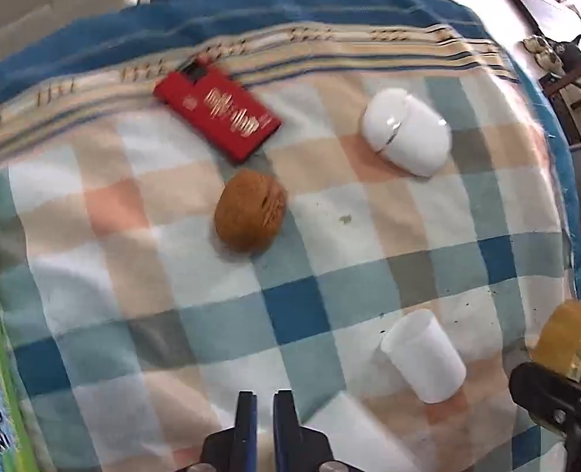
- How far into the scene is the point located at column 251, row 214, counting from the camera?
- roughly 168 mm
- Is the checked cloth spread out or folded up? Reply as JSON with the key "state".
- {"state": "spread out"}
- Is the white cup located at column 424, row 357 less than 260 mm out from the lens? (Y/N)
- Y
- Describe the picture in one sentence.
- A gripper hovers over a checked cloth with a red flat item, a round brown object, a rounded white object and a white cup-like object on it.
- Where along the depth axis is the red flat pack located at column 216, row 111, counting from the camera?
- roughly 192 mm
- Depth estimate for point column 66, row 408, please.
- roughly 143 mm
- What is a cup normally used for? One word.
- Drinking
